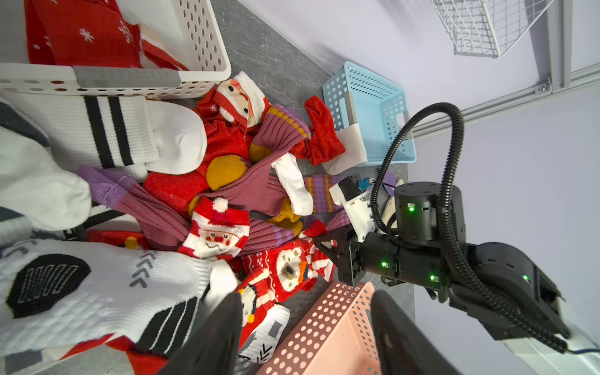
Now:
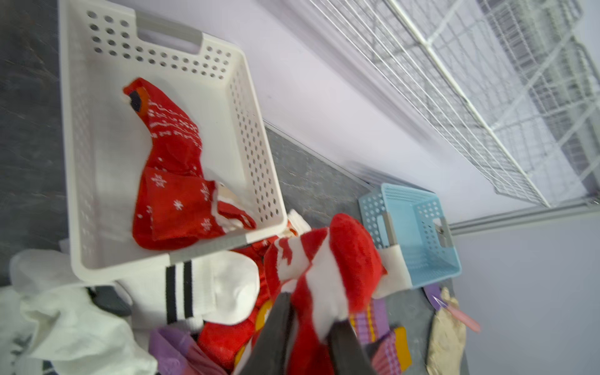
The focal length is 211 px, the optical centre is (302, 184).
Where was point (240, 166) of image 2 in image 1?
[174, 18]
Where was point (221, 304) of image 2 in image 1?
[164, 154]
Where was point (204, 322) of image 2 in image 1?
[148, 171]
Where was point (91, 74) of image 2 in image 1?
out of view
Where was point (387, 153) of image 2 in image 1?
[353, 28]
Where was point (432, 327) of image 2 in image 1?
[385, 208]
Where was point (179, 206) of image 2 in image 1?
[88, 37]
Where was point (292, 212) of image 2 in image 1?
[242, 73]
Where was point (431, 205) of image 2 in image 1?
[396, 100]
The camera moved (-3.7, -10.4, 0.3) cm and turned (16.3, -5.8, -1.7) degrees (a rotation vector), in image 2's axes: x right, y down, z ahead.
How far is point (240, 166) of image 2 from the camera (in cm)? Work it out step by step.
Match in image 1: (174, 18)
Lens distortion: small, but non-square pixels can throw off triangulation
Depth ≈ 36.9 cm
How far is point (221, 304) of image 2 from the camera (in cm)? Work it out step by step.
Match in image 1: (164, 154)
Lens distortion: small, but non-square pixels can throw off triangulation
Depth ≈ 26.3 cm
